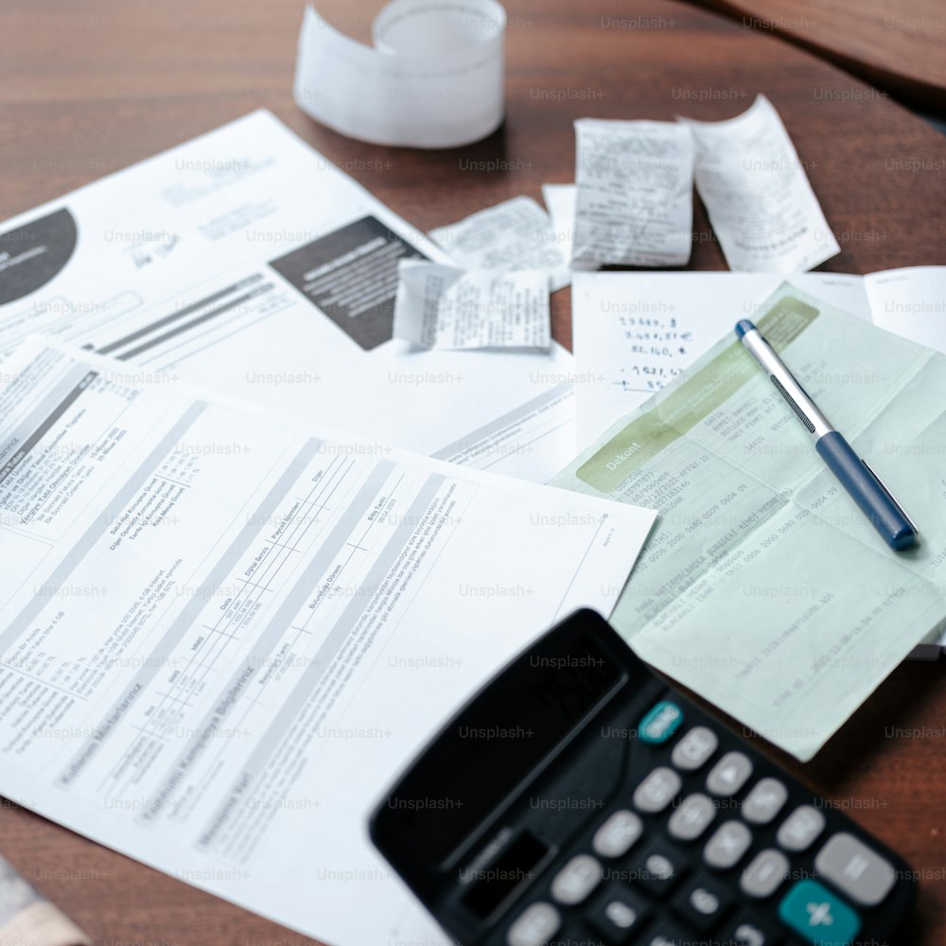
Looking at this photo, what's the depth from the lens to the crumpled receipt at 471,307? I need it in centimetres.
Around 72.8 centimetres
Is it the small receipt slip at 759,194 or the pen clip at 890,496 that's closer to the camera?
The pen clip
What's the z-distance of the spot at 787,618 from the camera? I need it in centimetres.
Around 59.2 centimetres
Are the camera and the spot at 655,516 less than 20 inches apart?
No
